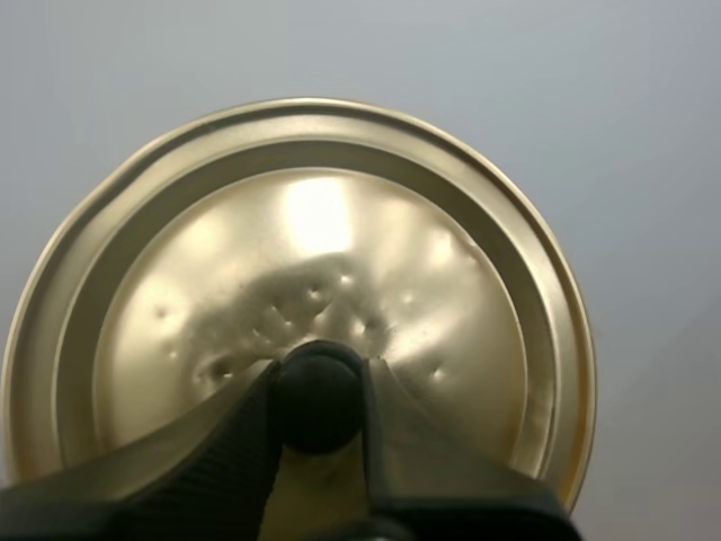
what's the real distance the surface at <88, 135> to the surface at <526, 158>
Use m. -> 0.303
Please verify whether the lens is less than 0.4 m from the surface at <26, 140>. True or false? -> True.
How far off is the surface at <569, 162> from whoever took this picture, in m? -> 0.340
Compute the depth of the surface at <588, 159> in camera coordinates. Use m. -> 0.343
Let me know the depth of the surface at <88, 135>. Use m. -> 0.273
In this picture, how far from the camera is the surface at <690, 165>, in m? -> 0.364
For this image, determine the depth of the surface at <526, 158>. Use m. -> 0.333
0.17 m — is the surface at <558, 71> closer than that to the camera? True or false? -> False.
